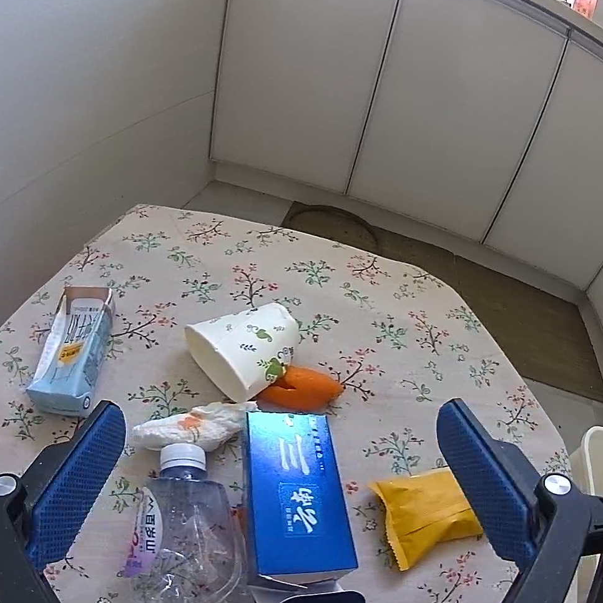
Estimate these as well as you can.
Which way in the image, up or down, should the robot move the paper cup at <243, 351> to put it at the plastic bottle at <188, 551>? Down
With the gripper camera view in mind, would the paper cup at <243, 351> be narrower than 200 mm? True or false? True
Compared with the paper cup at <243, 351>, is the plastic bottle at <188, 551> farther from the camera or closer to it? Closer
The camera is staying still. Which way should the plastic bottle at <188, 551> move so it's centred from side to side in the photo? Right
